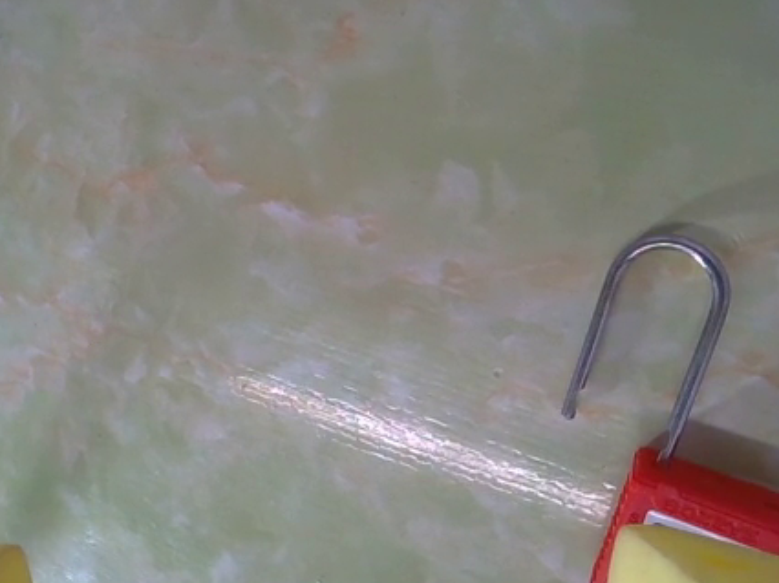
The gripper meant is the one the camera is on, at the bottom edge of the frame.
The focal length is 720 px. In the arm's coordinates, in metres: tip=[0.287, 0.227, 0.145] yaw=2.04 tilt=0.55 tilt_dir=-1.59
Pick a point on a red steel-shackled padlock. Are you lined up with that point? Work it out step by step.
Red steel-shackled padlock: at (712, 505)
Spot straight below the gripper: (532, 337)
Offset right in the picture ~ 0.049 m
Offset up in the picture ~ -0.035 m
Picture right, in the arm's axes = (cos(yaw), sin(yaw)) = (cos(2.04), sin(2.04)) = (-0.452, 0.892)
Picture up, in the arm's axes = (-sin(yaw), cos(yaw)) = (-0.892, -0.452)
Move = offset right * picture right + offset up * picture up = 0.049 * (-0.452, 0.892) + (-0.035) * (-0.892, -0.452) = (0.009, 0.060) m
Target = tip + move = (0.287, 0.227) + (0.009, 0.060) = (0.296, 0.287) m
Length of the move = sqrt(0.009**2 + 0.060**2) = 0.061 m
Lined up (within 0.02 m)? 0.061 >= 0.02, so no
